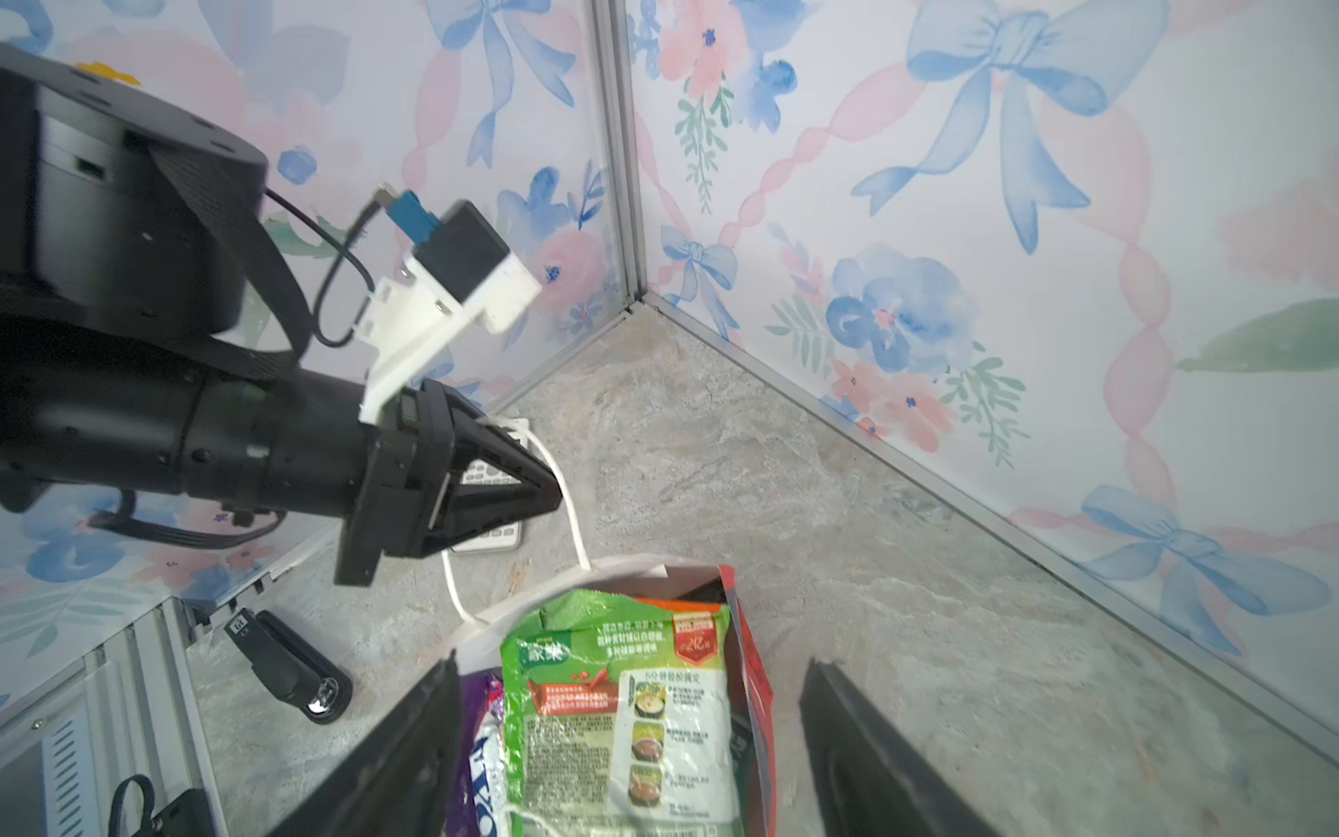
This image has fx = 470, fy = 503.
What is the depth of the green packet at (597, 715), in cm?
24.7
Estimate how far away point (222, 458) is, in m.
0.17
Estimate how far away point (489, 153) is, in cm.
54.1
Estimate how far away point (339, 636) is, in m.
0.50
